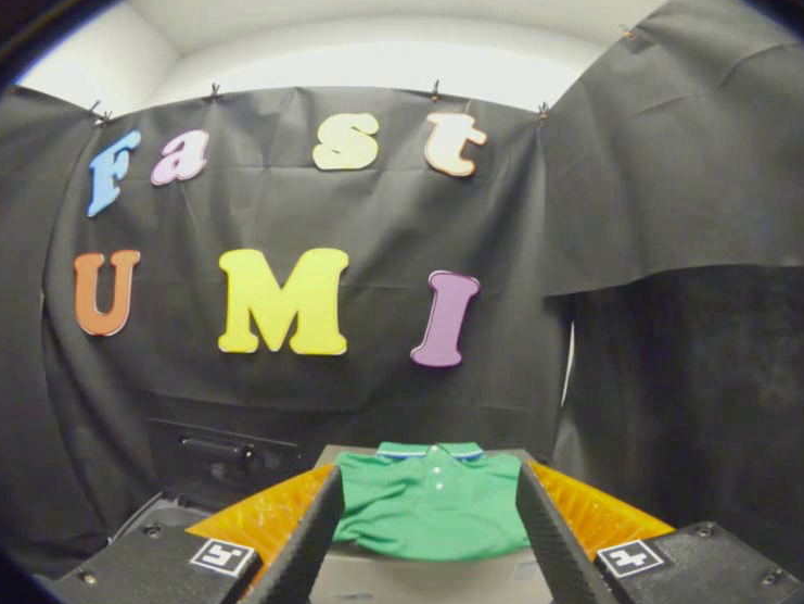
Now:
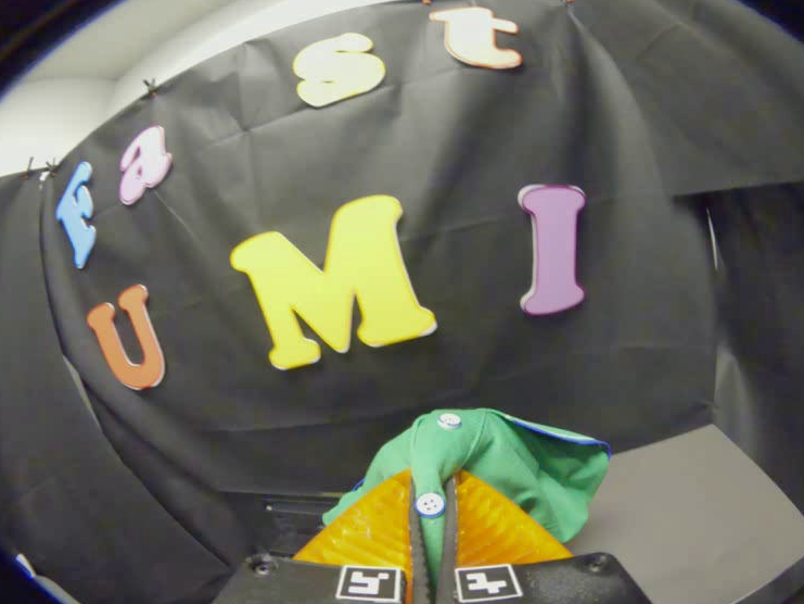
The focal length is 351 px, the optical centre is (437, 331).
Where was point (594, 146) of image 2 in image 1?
[502, 249]
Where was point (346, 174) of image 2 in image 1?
[321, 226]
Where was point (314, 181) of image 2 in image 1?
[298, 225]
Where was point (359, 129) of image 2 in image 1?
[341, 196]
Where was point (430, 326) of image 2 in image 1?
[342, 350]
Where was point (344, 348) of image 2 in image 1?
[276, 348]
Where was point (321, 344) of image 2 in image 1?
[260, 341]
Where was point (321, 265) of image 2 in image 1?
[281, 285]
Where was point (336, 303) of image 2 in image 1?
[282, 315]
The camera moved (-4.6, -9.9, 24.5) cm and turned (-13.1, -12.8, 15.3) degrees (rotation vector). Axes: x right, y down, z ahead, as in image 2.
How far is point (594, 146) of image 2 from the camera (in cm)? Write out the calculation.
In image 1: (502, 249)
Lens distortion: too large to triangulate
Depth by eye ~ 56.3 cm
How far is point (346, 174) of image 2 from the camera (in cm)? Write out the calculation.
In image 1: (321, 226)
Lens distortion: too large to triangulate
Depth by eye ~ 57.6 cm
